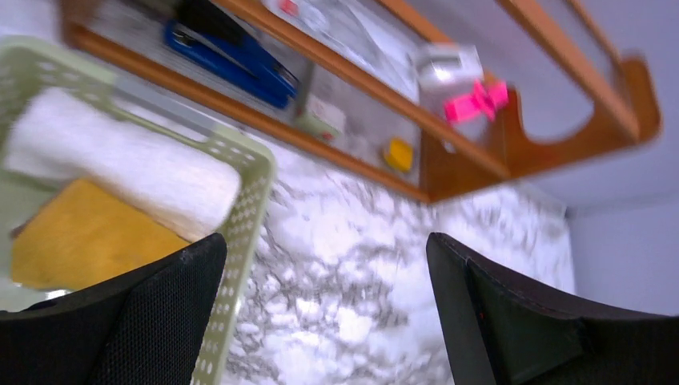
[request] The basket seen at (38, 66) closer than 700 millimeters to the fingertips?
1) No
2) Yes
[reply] 2) Yes
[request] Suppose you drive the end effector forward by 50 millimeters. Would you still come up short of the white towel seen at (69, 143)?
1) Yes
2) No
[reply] 1) Yes
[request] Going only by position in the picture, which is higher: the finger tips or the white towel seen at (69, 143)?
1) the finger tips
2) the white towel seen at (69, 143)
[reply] 2) the white towel seen at (69, 143)
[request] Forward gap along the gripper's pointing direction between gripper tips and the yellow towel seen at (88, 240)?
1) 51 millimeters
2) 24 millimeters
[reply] 1) 51 millimeters
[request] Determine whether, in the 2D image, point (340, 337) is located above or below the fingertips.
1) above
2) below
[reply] 2) below
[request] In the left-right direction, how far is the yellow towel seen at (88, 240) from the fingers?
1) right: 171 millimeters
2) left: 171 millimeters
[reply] 2) left: 171 millimeters
